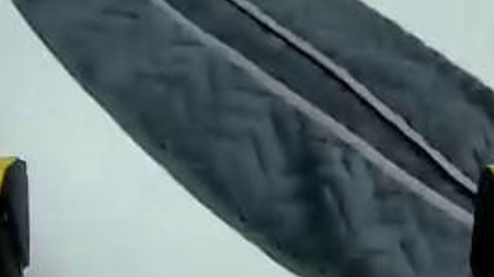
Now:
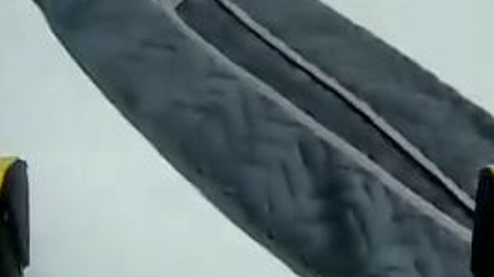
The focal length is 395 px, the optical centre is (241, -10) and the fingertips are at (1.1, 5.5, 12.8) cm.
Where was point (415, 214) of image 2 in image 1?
[400, 191]
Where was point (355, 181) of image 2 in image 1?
[333, 154]
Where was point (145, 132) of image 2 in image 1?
[106, 105]
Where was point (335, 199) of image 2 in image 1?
[310, 175]
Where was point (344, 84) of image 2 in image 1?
[321, 49]
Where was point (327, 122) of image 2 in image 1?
[302, 91]
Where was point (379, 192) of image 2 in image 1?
[360, 166]
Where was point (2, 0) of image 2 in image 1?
out of view
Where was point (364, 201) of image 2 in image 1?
[343, 176]
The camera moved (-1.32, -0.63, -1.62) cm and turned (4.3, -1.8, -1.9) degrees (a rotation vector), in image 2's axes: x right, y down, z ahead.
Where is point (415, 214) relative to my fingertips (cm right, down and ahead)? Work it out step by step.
In image 1: (400, 191)
Lens distortion: too large to triangulate
Depth: about 17.8 cm
Right of the camera: about 9.6 cm
Down from the camera: about 12.5 cm
From the fingertips = (right, down, depth) - fingertips = (9.6, 12.5, 17.8) - (1.1, 5.5, 12.8) = (8.5, 7.0, 5.0) cm
Between the fingers? no
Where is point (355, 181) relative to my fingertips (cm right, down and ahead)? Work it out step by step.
In image 1: (333, 154)
Lens distortion: too large to triangulate
Depth: about 19.4 cm
Right of the camera: about 6.3 cm
Down from the camera: about 10.6 cm
From the fingertips = (right, down, depth) - fingertips = (6.3, 10.6, 19.4) - (1.1, 5.5, 12.8) = (5.2, 5.1, 6.6) cm
Between the fingers? no
